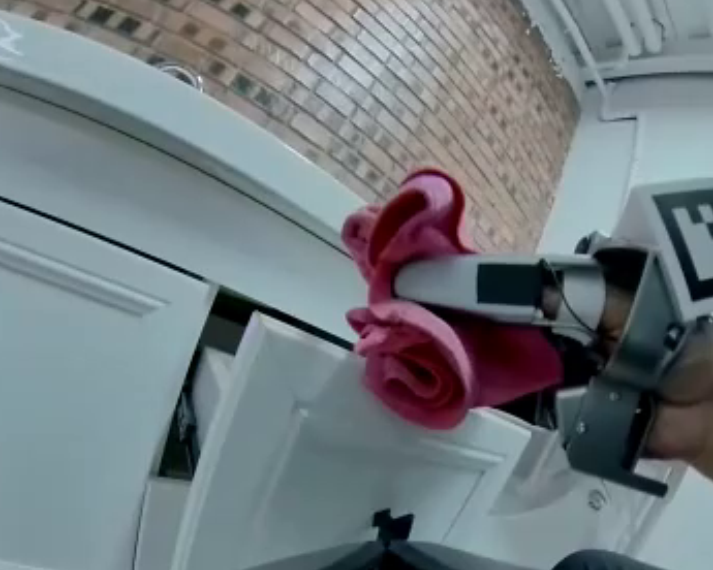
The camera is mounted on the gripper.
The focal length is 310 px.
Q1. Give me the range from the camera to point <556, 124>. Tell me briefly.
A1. About 1436 mm.

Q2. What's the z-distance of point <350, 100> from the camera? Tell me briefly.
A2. About 884 mm from the camera.

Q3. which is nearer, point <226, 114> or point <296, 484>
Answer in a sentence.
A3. Point <296, 484> is in front.

